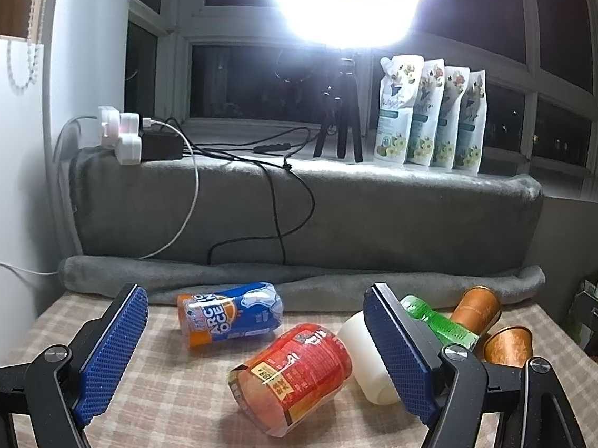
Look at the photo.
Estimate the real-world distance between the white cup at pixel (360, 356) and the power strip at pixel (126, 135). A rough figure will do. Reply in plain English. I'd say 41 centimetres.
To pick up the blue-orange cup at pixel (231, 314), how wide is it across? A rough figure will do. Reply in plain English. I'd estimate 6 centimetres.
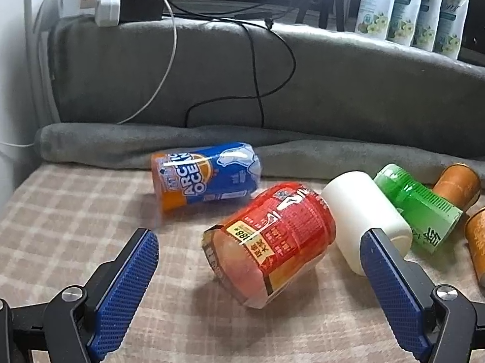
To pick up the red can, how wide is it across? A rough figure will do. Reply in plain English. I'd estimate 7 centimetres.
